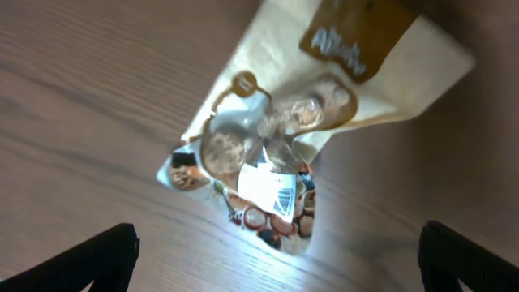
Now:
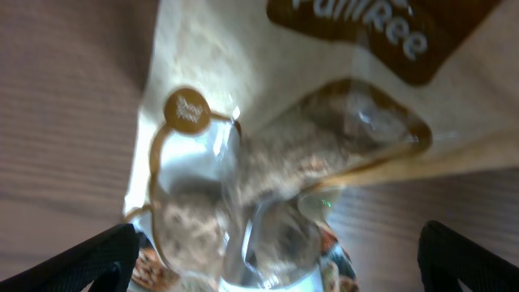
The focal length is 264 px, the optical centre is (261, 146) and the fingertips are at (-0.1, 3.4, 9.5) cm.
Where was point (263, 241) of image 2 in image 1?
[272, 146]
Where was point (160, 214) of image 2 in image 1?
[208, 138]
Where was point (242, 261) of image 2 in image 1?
[258, 156]
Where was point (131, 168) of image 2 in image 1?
[197, 112]
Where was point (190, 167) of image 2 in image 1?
[234, 117]
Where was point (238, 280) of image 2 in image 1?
[254, 164]
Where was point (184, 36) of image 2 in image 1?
[255, 47]
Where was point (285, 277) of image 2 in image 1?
[278, 167]
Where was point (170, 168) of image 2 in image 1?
[221, 116]
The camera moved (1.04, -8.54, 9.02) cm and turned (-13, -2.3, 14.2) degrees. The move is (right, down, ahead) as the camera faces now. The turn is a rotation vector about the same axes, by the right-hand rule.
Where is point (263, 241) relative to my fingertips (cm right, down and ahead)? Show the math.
Same point in image 1: (272, 146)
Lens distortion: small
Corrected for the turn = (272, 146) rotated by (13, 2.3, -14.2) degrees = (275, 81)
Disparity in y = 81 − 241 = -160 px
Pixels from centre = 81 − 146 = -65 px
Depth = (focal length × move down − pixels from centre × move ahead) ÷ disparity = (264 × (-8.54) − (-65) × 9.02) ÷ (-160) = (-2254.56 − (-586.3)) ÷ (-160) = -1668.26 ÷ (-160) = 10.4 cm
Right of the camera = (x − centre x) × depth ÷ focal length = (263 − 261) × 10.4 ÷ 264 = 0.1 cm
Down from the camera = (y − centre y) × depth ÷ focal length = (241 − 146) × 10.4 ÷ 264 = 3.7 cm
Offset = (right, down, depth) − fingertips = (0.1, 3.7, 10.4) − (-0.1, 3.4, 9.5) = (0.2, 0.3, 0.9) cm
Would closing now pinch that exact spot? maybe
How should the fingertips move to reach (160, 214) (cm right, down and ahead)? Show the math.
Same point in image 1: (208, 138)
Lens distortion: small
Corrected for the turn = (208, 138) rotated by (13, 2.3, -14.2) degrees = (210, 90)
Disparity in y = 90 − 214 = -124 px
Pixels from centre = 90 − 146 = -56 px
Depth = (focal length × move down − pixels from centre × move ahead) ÷ disparity = (264 × (-8.54) − (-56) × 9.02) ÷ (-124) = (-2254.56 − (-505.12)) ÷ (-124) = -1749.44 ÷ (-124) = 14.1 cm
Right of the camera = (x − centre x) × depth ÷ focal length = (160 − 261) × 14.1 ÷ 264 = -5.4 cm
Down from the camera = (y − centre y) × depth ÷ focal length = (214 − 146) × 14.1 ÷ 264 = 3.6 cm
Offset = (right, down, depth) − fingertips = (-5.4, 3.6, 14.1) − (-0.1, 3.4, 9.5) = (-5.3, 0.2, 4.6) cm
Would closing now pinch that exact spot? no
